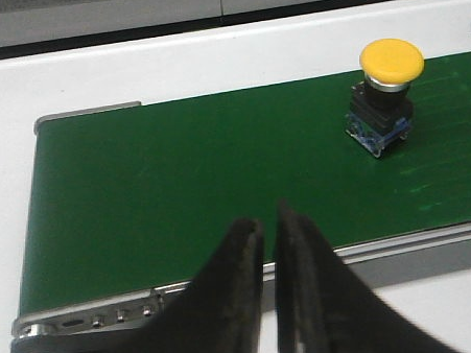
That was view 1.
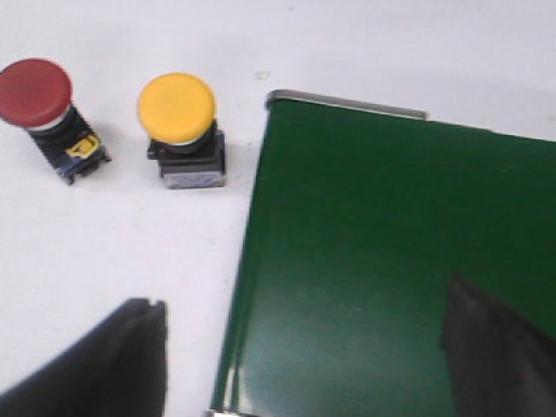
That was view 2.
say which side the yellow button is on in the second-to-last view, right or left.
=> Right
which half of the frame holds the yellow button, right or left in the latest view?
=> Left
